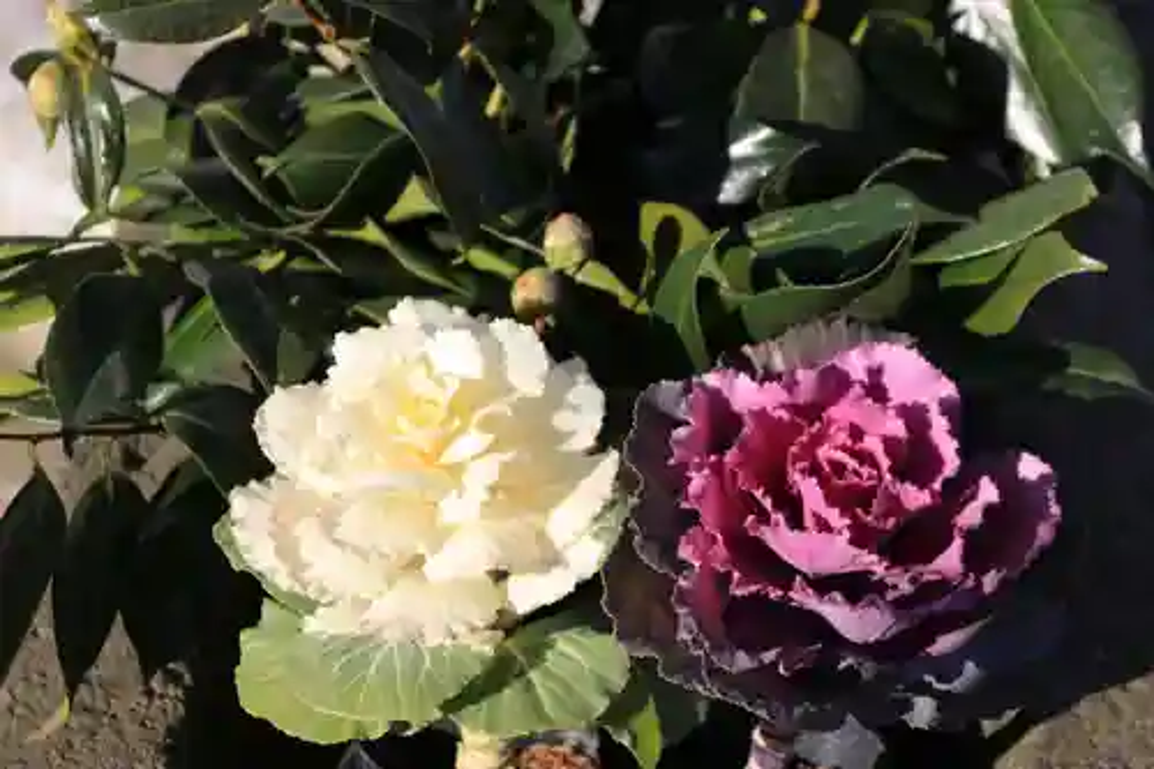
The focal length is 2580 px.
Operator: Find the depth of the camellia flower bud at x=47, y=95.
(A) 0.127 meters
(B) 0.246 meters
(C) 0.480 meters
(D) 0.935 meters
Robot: D
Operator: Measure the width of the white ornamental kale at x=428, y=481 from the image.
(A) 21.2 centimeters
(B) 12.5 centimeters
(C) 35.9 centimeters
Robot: B
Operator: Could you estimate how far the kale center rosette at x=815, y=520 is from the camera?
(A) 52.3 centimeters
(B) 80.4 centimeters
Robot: B
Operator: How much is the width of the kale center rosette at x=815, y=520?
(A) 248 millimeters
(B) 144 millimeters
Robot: B
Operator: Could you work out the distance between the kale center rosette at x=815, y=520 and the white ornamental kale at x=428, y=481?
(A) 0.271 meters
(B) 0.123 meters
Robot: B
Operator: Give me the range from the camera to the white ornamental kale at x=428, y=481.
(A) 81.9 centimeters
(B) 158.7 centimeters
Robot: A
